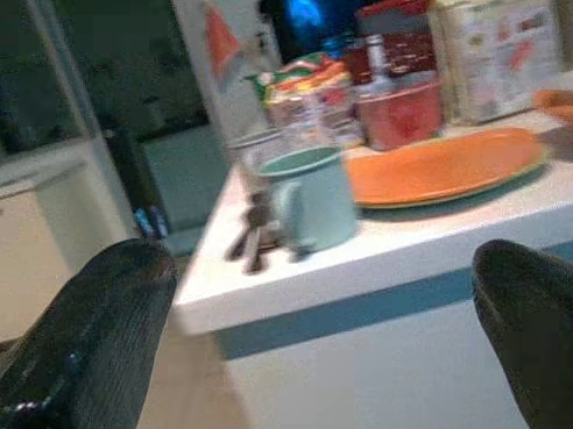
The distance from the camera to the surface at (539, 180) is 44.1 cm.
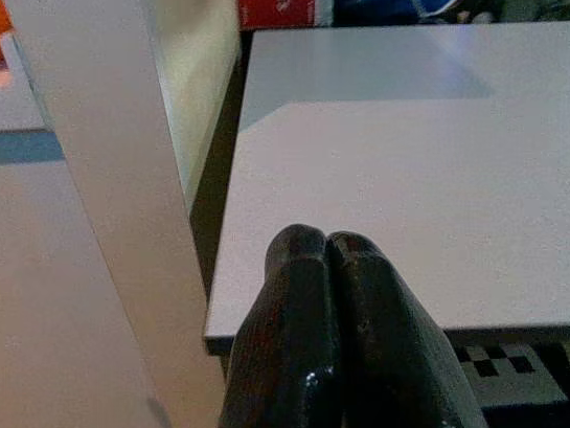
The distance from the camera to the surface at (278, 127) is 42.2 cm.
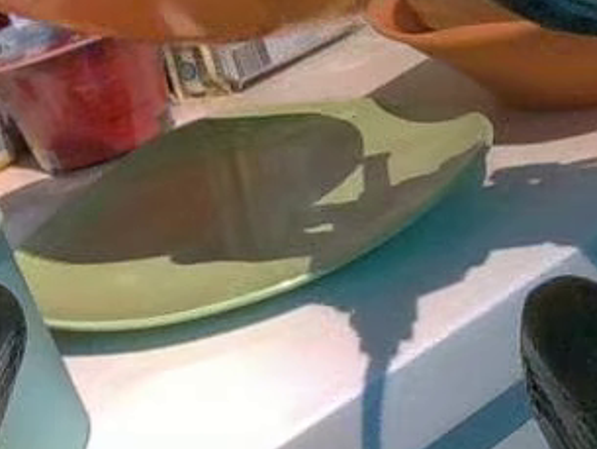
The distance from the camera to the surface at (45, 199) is 50.0 cm.
